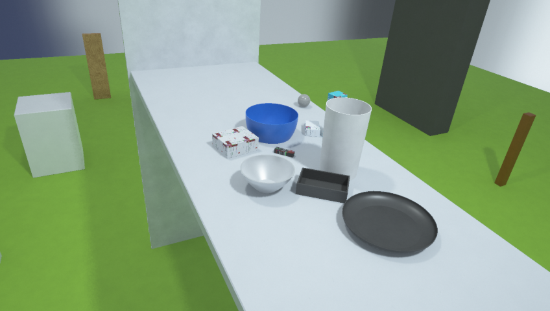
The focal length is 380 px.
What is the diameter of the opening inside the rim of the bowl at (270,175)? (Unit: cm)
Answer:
11.5 cm.
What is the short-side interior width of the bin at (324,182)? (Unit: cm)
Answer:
6.5 cm.
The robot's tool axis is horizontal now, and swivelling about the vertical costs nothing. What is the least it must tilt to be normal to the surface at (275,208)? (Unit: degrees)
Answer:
90°.
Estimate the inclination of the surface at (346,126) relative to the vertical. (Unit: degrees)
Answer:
2°.
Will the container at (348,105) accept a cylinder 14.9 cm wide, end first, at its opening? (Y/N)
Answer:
N.
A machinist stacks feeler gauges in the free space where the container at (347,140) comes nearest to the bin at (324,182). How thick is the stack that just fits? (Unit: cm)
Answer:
1.1 cm.
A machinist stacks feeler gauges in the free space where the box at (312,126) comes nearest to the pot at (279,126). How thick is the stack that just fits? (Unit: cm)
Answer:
3.0 cm.
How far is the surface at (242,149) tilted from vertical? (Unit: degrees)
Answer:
0°.
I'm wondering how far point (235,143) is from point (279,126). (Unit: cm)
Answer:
13.1 cm.
